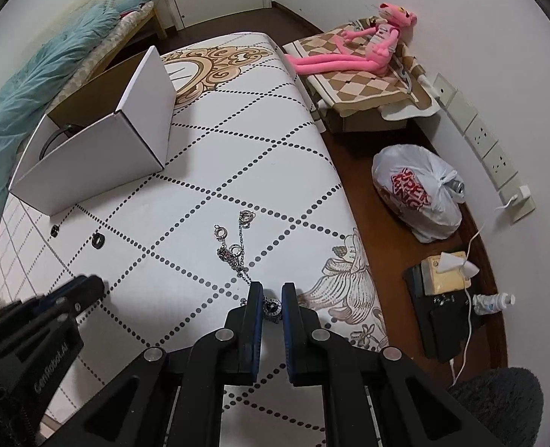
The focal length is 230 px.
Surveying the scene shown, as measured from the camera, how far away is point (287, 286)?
0.378 feet

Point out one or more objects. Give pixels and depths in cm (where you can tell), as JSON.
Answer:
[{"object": "white tabletop", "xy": [235, 162], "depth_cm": 16.7}, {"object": "teal blanket", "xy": [27, 98]}, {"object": "white bag", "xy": [416, 195], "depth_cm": 43.4}, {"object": "pink plush", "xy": [374, 56], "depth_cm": 51.1}]

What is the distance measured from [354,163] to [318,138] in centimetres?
55.3

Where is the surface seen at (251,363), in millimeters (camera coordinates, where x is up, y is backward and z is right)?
(-44, -63, -7)

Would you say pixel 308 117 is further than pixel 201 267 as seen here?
Yes

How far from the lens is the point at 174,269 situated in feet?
0.453

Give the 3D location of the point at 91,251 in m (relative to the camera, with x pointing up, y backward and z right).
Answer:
(-0.022, -0.150, -0.155)

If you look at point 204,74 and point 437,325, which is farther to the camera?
point 437,325

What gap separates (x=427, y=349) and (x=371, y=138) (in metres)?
0.666

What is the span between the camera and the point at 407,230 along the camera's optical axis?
1.870ft

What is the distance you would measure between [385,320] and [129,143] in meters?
0.593

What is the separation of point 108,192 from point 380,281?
0.579 m

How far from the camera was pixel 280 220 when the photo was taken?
5.71 inches

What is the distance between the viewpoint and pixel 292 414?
0.097 meters

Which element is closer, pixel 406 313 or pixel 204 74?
pixel 204 74

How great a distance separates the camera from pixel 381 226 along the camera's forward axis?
586 mm

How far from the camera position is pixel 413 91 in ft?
1.678

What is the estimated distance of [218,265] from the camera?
137 millimetres
